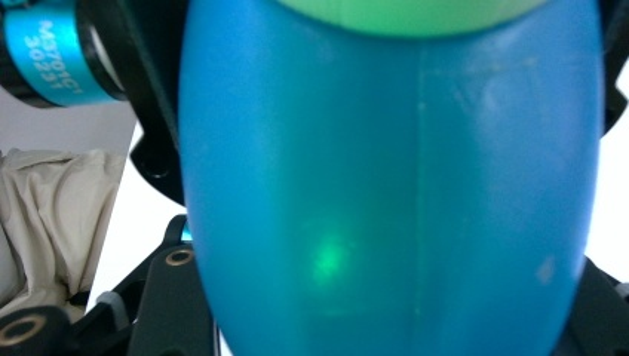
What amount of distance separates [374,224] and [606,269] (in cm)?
25.8

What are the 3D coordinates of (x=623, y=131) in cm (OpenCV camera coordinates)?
(25.0, -3.7, 25.9)

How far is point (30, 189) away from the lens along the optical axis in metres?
0.349

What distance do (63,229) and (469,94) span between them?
43.2 centimetres

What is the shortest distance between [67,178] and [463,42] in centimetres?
44.5

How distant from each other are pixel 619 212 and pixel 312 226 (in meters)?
0.288

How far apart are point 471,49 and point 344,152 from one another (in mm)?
22

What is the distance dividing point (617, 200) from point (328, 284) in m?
0.289

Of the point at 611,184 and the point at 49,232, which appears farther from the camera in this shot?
the point at 49,232

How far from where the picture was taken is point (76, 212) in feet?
1.168

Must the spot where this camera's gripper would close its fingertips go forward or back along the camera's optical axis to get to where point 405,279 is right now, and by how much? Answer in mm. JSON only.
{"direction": "back", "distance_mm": 68}

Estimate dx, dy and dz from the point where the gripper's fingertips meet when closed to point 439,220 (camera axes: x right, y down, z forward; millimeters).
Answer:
(8, -1, -69)

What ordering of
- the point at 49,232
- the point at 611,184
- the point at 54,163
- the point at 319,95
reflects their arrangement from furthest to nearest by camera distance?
the point at 54,163 → the point at 49,232 → the point at 611,184 → the point at 319,95

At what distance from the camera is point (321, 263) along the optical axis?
4.4 cm

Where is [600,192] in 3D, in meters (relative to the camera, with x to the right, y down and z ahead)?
(0.211, 0.011, 0.237)

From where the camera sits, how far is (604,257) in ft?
0.709

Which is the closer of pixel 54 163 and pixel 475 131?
pixel 475 131

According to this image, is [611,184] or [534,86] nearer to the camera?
[534,86]

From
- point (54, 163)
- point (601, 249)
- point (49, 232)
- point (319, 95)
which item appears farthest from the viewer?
point (54, 163)

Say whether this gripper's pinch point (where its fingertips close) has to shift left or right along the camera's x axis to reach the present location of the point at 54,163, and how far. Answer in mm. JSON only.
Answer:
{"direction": "left", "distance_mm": 312}

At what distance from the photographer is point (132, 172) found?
0.819 feet

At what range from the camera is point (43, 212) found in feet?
1.139

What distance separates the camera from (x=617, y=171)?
0.799 feet

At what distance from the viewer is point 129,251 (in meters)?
0.224

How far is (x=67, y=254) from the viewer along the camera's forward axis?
353mm

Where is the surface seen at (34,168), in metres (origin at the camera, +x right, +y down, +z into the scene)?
(-0.315, -0.010, 0.361)

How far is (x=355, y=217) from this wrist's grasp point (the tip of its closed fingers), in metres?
0.069
